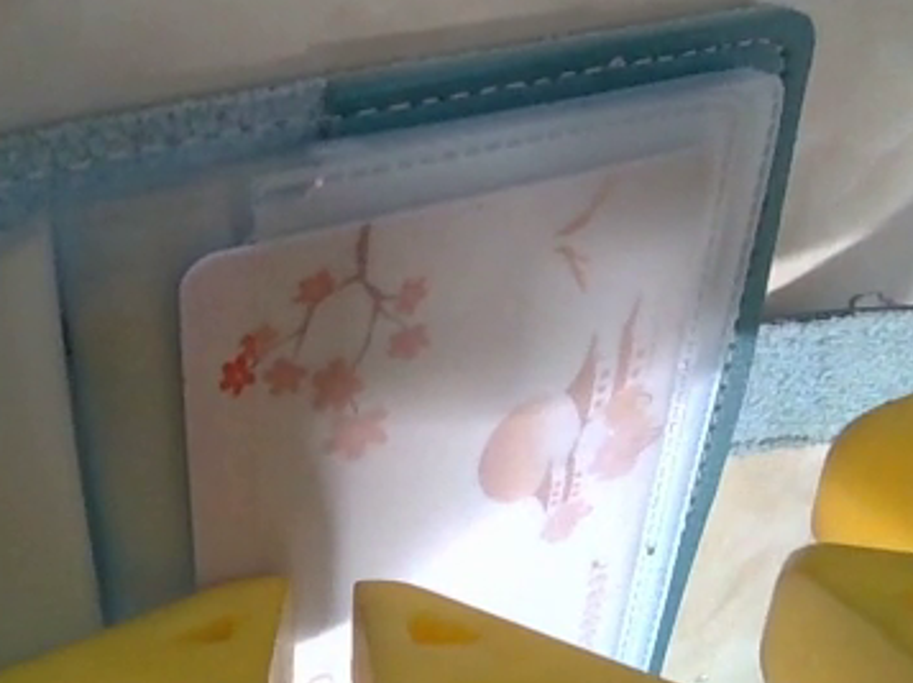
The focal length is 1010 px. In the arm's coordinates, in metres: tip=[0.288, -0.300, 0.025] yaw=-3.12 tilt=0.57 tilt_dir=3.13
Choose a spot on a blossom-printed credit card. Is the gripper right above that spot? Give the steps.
Blossom-printed credit card: pixel (459, 379)
Going straight down, the gripper lands at: (307, 608)
Error right in the image: about 0.016 m
Error up in the image: about 0.021 m
Image right, in the arm's axes = (cos(yaw), sin(yaw)) = (cos(-3.12), sin(-3.12)) = (-1.000, -0.022)
Image up, in the arm's axes = (-sin(yaw), cos(yaw)) = (0.022, -1.000)
Move = error right * image right + error up * image up = 0.016 * (-1.000, -0.022) + 0.021 * (0.022, -1.000) = (-0.016, -0.021) m
New position = tip + move = (0.288, -0.300) + (-0.016, -0.021) = (0.272, -0.321) m
Distance to move = sqrt((-0.016)^2 + (-0.021)^2) = 0.026 m
Lined up (within 0.02 m)? 0.026 >= 0.02, so no
